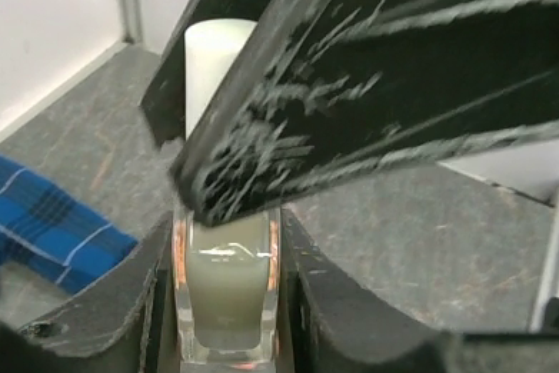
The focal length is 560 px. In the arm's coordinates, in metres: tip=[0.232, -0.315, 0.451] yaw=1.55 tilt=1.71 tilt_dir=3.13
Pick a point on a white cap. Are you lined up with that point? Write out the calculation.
White cap: pixel (218, 63)
Where the gripper would land if lowered vertically: (230, 223)
Error right in the image: about -0.002 m
Error up in the image: about -0.014 m (as if seen from straight overhead; perspective puts the point's pixel above the landing spot)
Image right, in the arm's axes = (cos(yaw), sin(yaw)) = (cos(1.55), sin(1.55)) = (0.021, 1.000)
Image up, in the arm's axes = (-sin(yaw), cos(yaw)) = (-1.000, 0.021)
Move = error right * image right + error up * image up = -0.002 * (0.021, 1.000) + (-0.014) * (-1.000, 0.021) = (0.014, -0.002) m
New position = tip + move = (0.232, -0.315) + (0.014, -0.002) = (0.246, -0.317) m
Length of the move = sqrt(0.014^2 + (-0.002)^2) = 0.014 m
Lined up (within 0.02 m)? 0.014 < 0.02, so yes
